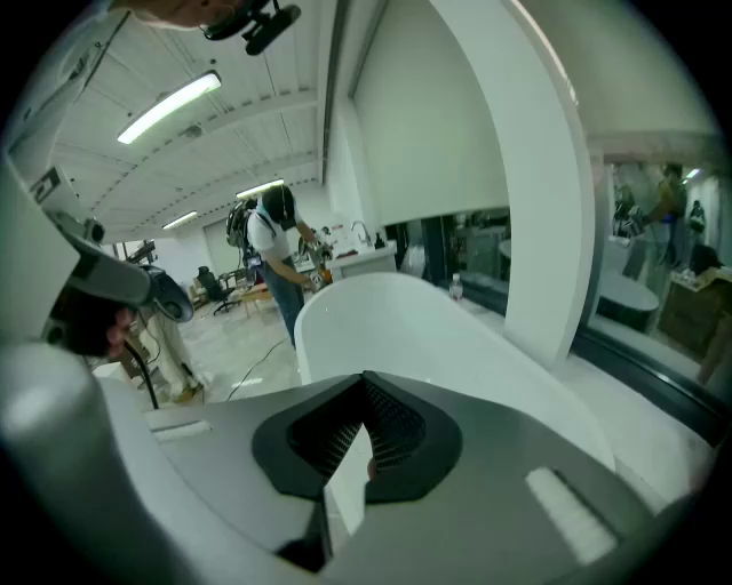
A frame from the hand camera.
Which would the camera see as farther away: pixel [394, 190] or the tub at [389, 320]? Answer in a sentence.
Of pixel [394, 190] and the tub at [389, 320], the one sitting further away is pixel [394, 190].
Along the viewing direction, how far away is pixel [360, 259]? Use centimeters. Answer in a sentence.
Pixel [360, 259] sits 116.6 centimeters from the camera.
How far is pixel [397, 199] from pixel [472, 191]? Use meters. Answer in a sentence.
Going straight from pixel [397, 199] to pixel [472, 191] covers 0.690 meters.
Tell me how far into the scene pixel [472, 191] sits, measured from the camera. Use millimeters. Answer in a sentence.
Relative to the camera, pixel [472, 191] sits at a depth of 584 millimeters.
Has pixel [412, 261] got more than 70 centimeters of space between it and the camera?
Yes
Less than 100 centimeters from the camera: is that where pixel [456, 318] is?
Yes
